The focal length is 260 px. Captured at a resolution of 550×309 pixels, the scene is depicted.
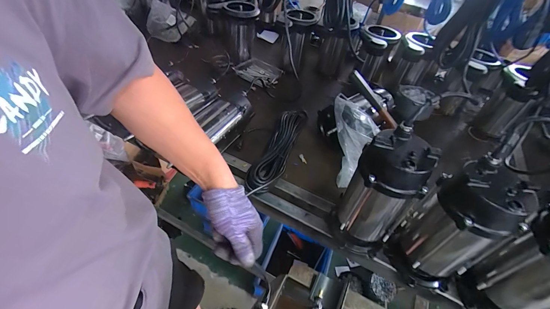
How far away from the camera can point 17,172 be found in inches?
6.63

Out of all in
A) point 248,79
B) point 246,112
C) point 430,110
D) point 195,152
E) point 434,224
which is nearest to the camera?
point 195,152

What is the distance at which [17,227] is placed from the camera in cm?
17.1

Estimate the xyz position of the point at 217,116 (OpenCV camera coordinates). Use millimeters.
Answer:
(-164, -108, 744)

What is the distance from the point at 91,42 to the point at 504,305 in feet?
2.65

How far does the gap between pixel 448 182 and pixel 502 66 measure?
753mm

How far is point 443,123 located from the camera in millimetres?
1063

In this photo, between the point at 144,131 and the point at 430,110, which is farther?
the point at 430,110

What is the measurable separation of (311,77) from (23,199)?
117.6 cm

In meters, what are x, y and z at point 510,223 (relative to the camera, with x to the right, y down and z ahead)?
(0.365, 0.107, 0.408)

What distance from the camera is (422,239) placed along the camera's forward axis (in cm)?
55.6

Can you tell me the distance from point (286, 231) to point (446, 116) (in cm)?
95.7

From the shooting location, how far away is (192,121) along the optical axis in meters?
0.41

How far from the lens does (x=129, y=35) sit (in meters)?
0.36

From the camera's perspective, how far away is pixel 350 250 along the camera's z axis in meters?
0.62

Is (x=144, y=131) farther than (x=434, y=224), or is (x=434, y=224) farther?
(x=434, y=224)

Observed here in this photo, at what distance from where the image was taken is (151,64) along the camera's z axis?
385mm

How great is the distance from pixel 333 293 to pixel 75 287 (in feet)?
1.48

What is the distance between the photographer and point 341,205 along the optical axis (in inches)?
23.89

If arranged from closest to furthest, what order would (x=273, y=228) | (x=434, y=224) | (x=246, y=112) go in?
(x=434, y=224) < (x=246, y=112) < (x=273, y=228)

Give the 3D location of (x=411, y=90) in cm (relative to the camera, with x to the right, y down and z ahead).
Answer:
(54.2, -25.4, 104.4)

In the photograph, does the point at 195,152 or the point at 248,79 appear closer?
the point at 195,152

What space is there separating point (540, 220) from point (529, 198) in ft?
0.28
